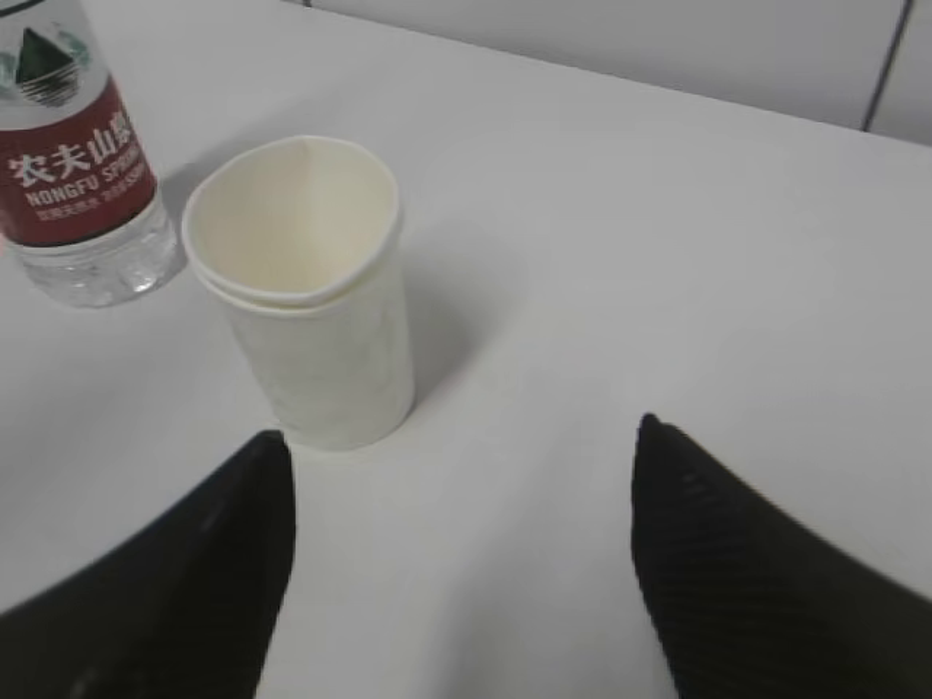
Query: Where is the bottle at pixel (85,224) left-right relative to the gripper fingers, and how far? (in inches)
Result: left 5.8 inches
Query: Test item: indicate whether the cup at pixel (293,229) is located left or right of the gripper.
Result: left
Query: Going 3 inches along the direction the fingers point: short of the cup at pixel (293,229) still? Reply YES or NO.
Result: YES
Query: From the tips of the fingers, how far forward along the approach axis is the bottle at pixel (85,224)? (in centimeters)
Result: about 18.5 centimeters
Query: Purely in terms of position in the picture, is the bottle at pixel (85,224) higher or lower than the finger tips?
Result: higher
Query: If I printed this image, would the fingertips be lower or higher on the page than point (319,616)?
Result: higher
